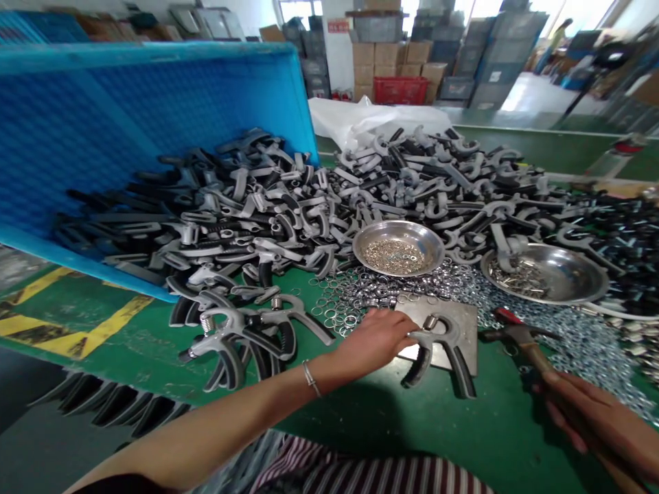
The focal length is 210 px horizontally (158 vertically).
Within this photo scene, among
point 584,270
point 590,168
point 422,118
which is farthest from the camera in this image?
point 422,118

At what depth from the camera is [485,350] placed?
12.27 inches

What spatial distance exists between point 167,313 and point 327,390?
0.373 metres

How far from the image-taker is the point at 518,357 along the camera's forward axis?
29.1 centimetres

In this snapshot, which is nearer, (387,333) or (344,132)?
(387,333)

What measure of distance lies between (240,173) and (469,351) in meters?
0.652

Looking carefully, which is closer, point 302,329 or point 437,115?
point 302,329

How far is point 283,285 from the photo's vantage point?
477 mm

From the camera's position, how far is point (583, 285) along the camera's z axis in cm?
29.6

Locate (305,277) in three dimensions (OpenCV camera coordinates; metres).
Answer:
(-0.047, 0.090, 0.480)

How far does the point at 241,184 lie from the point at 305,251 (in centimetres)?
24.6

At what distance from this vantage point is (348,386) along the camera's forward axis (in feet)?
1.026

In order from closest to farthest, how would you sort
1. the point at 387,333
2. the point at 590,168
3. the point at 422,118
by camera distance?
the point at 387,333, the point at 590,168, the point at 422,118

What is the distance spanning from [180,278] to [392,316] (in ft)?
1.358

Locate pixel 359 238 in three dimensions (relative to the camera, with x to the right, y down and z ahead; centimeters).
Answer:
(6.6, -2.4, 45.1)

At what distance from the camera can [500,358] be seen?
299 mm

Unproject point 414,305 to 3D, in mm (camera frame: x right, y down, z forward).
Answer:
(161, 149, 377)

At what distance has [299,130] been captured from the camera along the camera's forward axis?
2.015 feet

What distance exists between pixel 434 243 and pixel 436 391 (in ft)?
1.119

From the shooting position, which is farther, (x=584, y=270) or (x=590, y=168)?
(x=590, y=168)

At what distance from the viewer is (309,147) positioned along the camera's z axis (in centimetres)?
64.5

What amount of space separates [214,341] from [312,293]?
0.603 ft

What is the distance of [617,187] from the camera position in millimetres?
569
